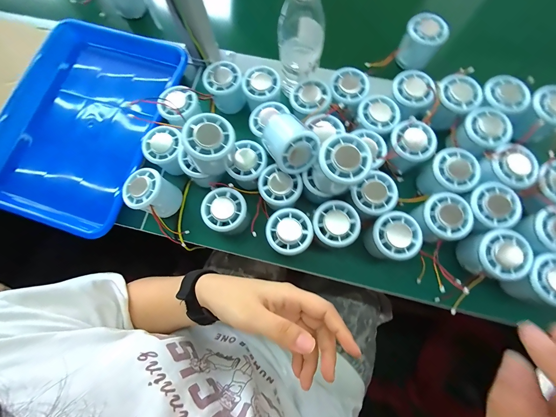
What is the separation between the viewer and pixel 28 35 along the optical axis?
1.714 feet

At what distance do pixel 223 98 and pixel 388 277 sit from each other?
35.9 cm

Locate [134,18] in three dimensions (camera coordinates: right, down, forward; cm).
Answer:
(-27.5, -36.7, 49.3)

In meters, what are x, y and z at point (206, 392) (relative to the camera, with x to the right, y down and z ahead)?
(-0.074, 0.191, 0.267)

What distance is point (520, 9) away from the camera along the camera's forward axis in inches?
57.62

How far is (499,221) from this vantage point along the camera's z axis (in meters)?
0.31

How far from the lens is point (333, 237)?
1.039 ft

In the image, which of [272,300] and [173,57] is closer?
[272,300]

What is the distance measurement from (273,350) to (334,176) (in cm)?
31.5

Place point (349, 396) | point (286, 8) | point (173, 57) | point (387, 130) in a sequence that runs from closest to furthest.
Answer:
point (286, 8) → point (387, 130) → point (349, 396) → point (173, 57)

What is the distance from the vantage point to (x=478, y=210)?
0.32 metres

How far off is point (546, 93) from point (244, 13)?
1.25 m

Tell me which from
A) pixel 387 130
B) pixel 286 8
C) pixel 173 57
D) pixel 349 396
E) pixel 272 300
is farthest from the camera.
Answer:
pixel 173 57

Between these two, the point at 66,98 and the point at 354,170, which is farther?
the point at 66,98

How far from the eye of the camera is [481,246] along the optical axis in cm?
30.9

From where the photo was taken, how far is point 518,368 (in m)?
0.13

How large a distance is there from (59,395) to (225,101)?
377mm

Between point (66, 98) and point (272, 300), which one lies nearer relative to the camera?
point (272, 300)

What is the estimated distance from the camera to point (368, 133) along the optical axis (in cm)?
34.7

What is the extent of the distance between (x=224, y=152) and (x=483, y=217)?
32.4 centimetres

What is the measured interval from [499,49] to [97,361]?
7.697 ft

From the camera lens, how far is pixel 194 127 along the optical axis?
11.34 inches

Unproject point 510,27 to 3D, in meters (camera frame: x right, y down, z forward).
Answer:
(1.377, -1.074, 1.520)
